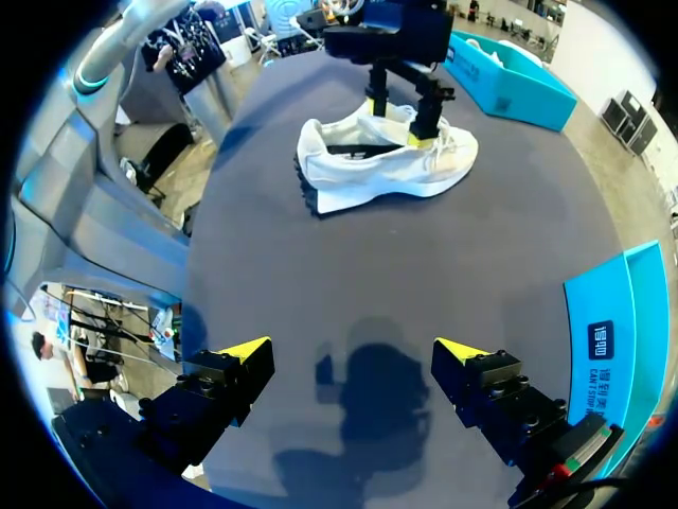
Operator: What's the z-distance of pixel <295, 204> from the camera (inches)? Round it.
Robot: 13 inches.
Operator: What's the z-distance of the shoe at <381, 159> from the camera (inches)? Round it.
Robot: 10 inches.
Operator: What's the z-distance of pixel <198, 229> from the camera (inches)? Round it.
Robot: 14 inches.
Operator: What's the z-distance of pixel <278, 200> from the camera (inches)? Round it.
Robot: 13 inches.
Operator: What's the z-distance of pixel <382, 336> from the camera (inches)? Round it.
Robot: 10 inches.
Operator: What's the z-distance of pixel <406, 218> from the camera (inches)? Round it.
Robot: 12 inches.
